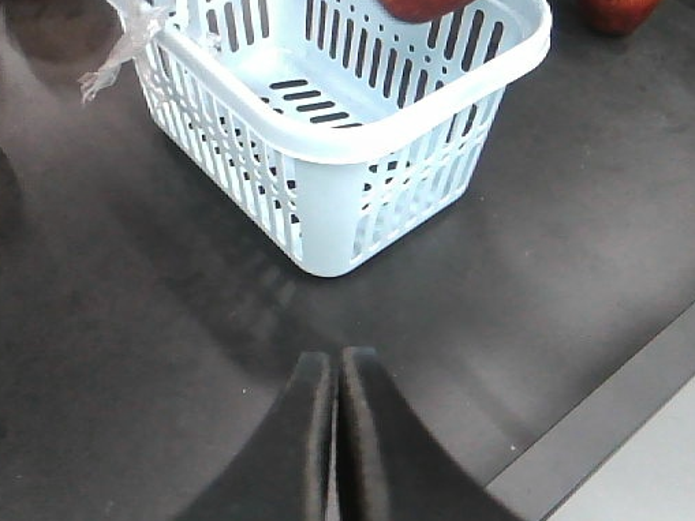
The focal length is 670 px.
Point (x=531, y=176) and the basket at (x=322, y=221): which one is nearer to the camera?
The basket at (x=322, y=221).
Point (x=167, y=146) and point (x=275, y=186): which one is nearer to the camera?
Point (x=275, y=186).
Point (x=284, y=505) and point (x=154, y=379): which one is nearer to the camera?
Point (x=284, y=505).
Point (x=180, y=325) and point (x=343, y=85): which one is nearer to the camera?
Point (x=180, y=325).
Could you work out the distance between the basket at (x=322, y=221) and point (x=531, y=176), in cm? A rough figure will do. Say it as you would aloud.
Twenty centimetres.
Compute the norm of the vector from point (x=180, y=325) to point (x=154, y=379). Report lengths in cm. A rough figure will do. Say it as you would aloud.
Four centimetres.
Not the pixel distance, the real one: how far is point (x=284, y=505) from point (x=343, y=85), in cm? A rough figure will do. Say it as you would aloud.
Fifty-two centimetres.
